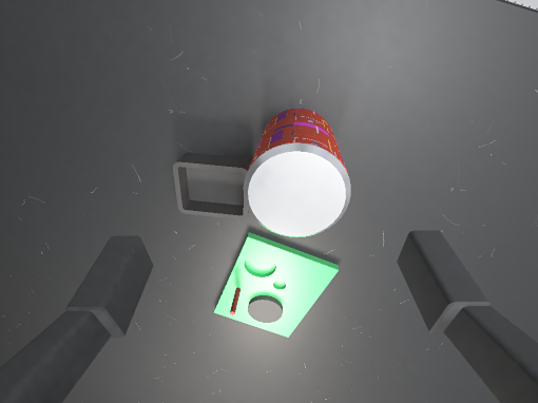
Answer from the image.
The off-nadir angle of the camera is 31 degrees.
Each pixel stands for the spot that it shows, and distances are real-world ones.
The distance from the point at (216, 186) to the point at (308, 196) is 15.1 cm.
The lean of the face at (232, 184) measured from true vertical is 90 degrees.
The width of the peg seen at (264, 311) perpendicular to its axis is 5.1 cm.
